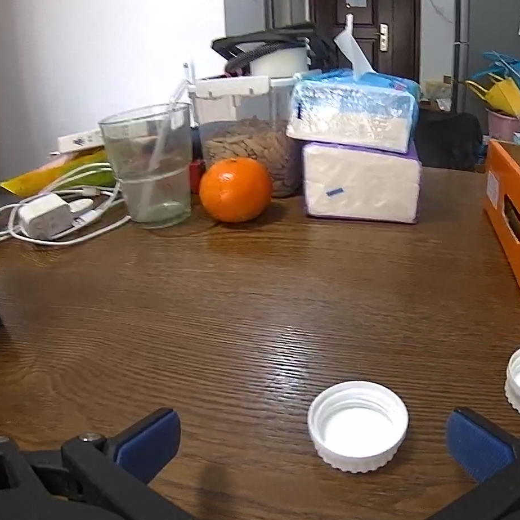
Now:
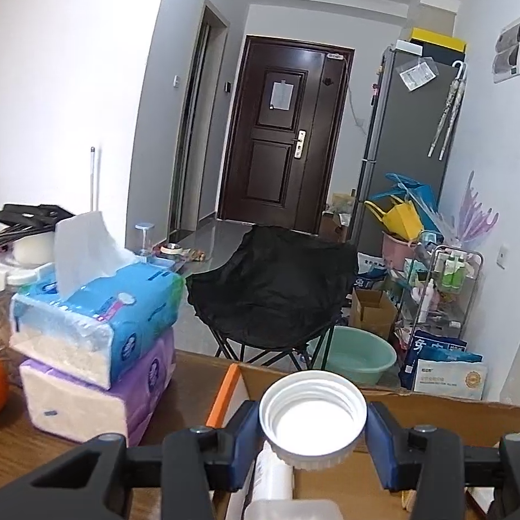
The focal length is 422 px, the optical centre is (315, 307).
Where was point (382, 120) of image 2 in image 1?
[468, 3]
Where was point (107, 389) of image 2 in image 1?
[405, 153]
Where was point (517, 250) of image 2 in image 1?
out of view
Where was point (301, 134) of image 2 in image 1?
[383, 27]
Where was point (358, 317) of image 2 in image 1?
hidden
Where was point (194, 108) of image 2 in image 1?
[272, 15]
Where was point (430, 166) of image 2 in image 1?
out of view
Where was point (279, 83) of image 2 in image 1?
out of view
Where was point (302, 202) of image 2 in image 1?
hidden
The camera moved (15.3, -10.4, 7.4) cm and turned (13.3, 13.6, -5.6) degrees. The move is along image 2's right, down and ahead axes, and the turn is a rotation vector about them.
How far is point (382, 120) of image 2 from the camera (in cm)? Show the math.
In image 1: (468, 3)
Lens distortion: too large to triangulate
Depth ≈ 263.4 cm
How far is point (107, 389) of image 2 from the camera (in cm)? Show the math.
In image 1: (405, 153)
Lens distortion: too large to triangulate
Depth ≈ 27.9 cm
